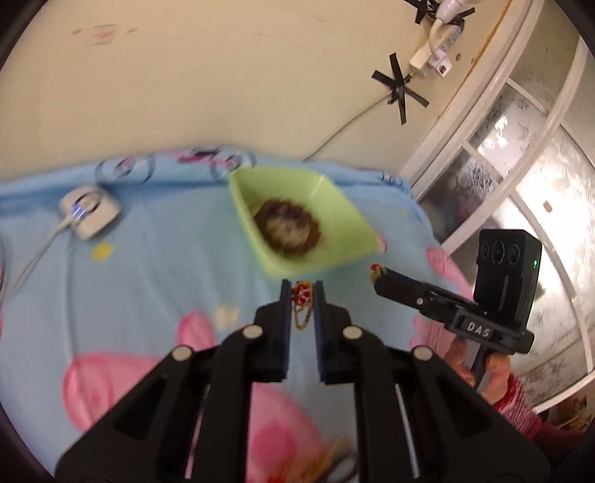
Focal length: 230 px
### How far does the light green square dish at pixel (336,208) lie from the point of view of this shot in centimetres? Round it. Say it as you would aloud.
thirty-five centimetres

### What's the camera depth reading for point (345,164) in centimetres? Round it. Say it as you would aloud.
forty-nine centimetres

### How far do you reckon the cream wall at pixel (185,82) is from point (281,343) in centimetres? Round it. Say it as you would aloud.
twenty-nine centimetres

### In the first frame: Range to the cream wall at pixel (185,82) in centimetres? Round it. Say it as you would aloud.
twenty-one centimetres

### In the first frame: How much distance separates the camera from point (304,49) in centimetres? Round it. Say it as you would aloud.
twenty-four centimetres

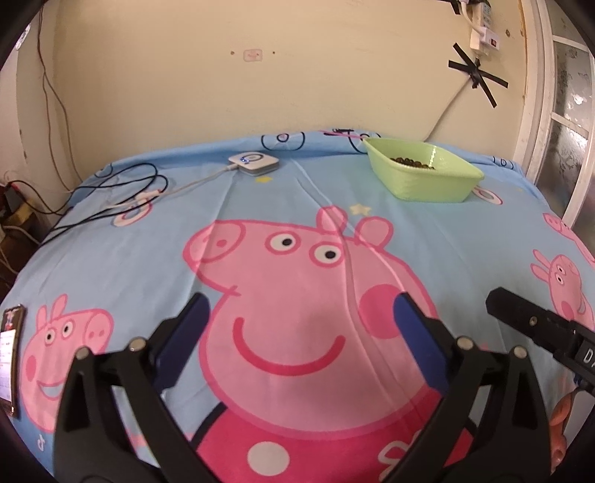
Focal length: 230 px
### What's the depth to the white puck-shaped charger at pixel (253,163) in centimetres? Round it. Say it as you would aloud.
thirty-five centimetres

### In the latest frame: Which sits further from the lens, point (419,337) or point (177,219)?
point (177,219)

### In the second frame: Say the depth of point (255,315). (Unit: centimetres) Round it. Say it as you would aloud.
sixteen centimetres

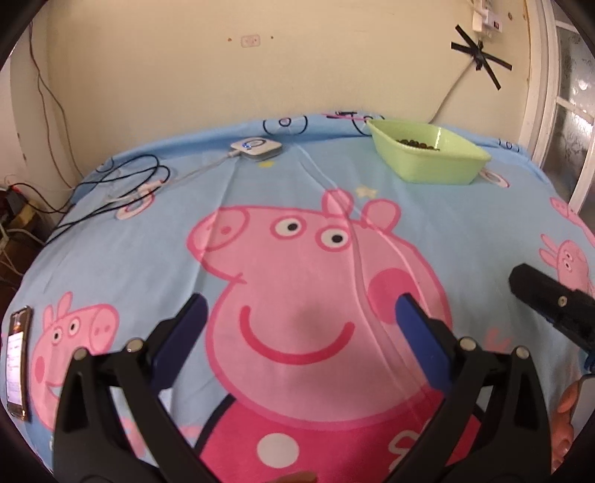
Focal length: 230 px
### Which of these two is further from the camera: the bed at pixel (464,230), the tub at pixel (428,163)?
the tub

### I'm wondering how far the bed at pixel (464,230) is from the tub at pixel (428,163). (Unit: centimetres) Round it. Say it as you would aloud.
ten centimetres

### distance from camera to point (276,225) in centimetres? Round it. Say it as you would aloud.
twenty-two centimetres

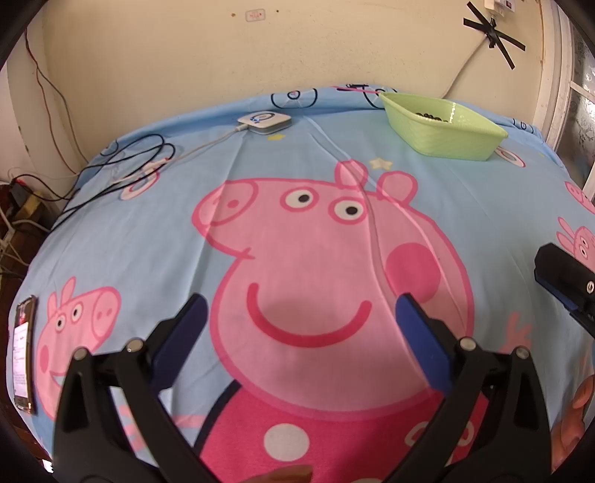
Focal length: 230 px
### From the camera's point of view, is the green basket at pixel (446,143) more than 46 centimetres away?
no

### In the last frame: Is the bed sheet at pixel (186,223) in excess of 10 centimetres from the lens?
yes

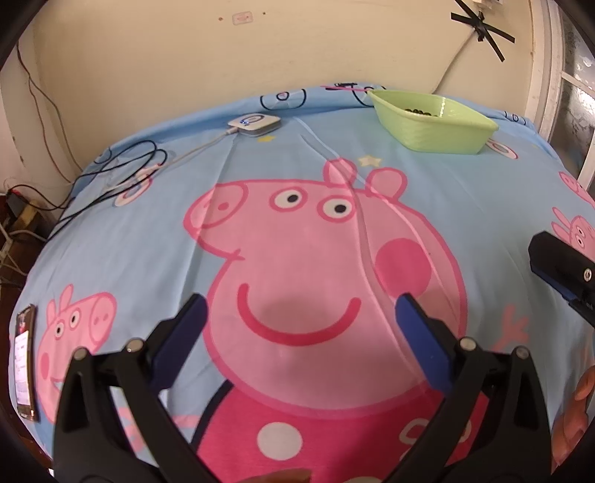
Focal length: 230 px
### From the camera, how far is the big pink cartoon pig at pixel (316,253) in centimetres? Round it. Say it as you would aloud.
sixteen centimetres

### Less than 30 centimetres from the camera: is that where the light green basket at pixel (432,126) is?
yes

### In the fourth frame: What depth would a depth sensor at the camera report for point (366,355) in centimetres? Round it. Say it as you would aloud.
eleven centimetres

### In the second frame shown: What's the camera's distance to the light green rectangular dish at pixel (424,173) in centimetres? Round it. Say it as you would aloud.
twenty-four centimetres

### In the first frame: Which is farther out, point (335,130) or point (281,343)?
point (335,130)

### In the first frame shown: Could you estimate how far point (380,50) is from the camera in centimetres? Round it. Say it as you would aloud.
twenty-seven centimetres

